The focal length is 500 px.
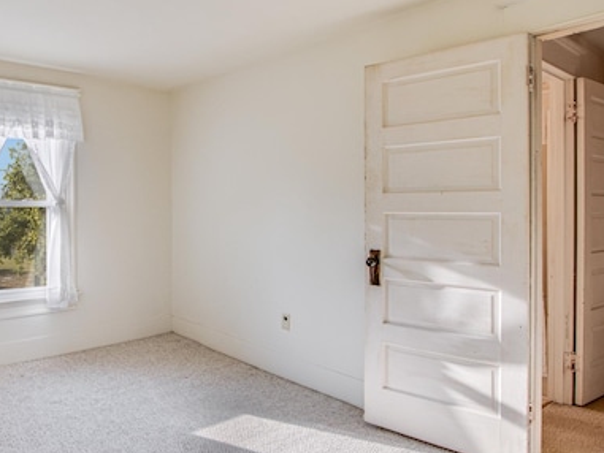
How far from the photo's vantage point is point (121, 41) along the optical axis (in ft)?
11.0

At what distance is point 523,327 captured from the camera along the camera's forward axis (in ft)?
8.44

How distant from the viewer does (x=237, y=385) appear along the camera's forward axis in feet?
11.7

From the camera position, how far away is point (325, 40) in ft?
11.5

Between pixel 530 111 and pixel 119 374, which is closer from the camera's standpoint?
pixel 530 111

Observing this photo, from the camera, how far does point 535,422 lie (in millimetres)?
2676

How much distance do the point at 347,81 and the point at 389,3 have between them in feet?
1.87

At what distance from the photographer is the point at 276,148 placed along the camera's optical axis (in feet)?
12.7

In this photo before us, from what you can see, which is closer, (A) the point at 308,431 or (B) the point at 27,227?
(A) the point at 308,431

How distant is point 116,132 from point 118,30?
1.45 m

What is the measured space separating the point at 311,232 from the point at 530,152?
4.96 feet

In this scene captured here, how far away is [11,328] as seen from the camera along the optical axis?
378cm

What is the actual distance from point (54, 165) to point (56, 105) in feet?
1.66

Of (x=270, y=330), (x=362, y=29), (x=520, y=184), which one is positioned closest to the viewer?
(x=520, y=184)

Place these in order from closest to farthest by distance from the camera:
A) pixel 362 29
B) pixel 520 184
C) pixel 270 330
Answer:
1. pixel 520 184
2. pixel 362 29
3. pixel 270 330

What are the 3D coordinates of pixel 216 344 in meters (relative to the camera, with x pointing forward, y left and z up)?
(4.41, 0.78, -1.06)

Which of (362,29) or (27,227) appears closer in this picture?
(362,29)

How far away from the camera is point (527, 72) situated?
2572 millimetres

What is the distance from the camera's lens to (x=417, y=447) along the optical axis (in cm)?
278

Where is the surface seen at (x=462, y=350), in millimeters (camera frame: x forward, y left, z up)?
(2720, -798, -637)

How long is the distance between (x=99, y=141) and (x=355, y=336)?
2.81m

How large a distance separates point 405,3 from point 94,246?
3.16 metres

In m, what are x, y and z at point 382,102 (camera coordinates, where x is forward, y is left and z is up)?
(2.94, -0.44, 0.71)
